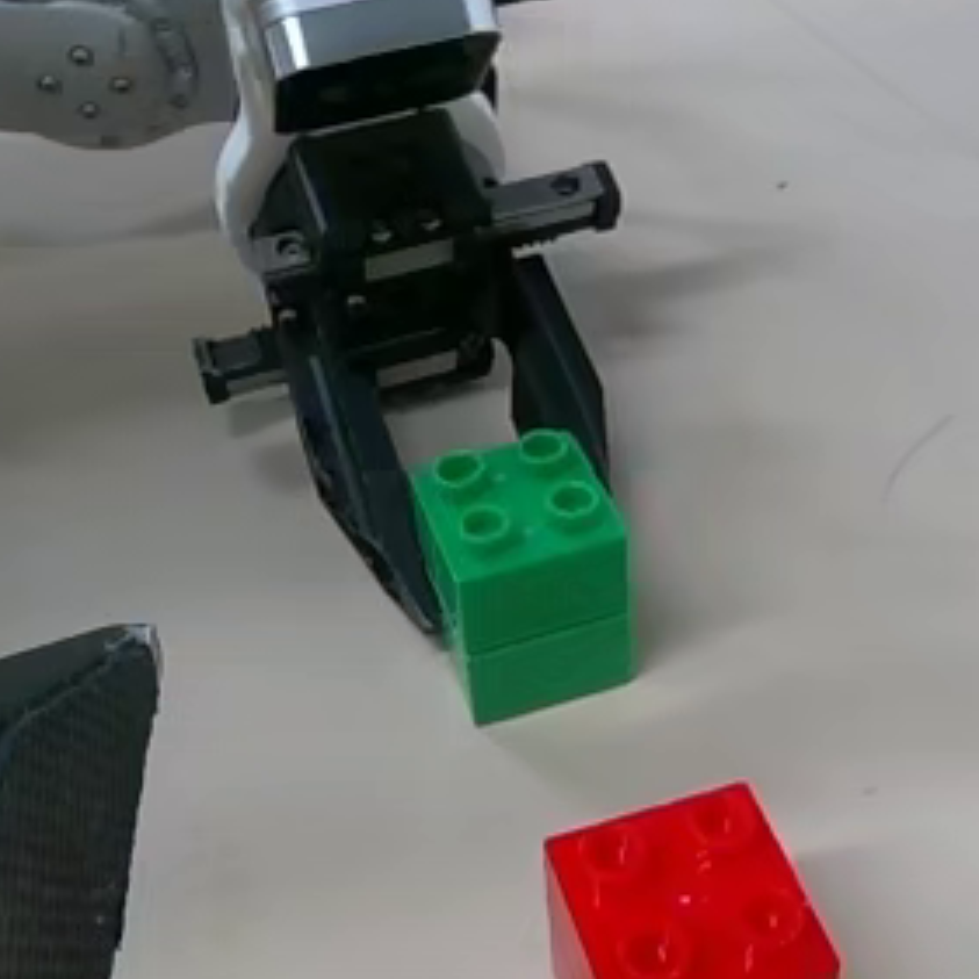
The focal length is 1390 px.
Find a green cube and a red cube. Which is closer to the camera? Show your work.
Green cube: at (524, 534), depth ≈ 22.6 cm
Red cube: at (695, 959), depth ≈ 16.8 cm
Depths: 16.8 < 22.6
Answer: red cube
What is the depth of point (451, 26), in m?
0.23
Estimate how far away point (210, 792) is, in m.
0.24
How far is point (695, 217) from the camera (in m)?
0.36
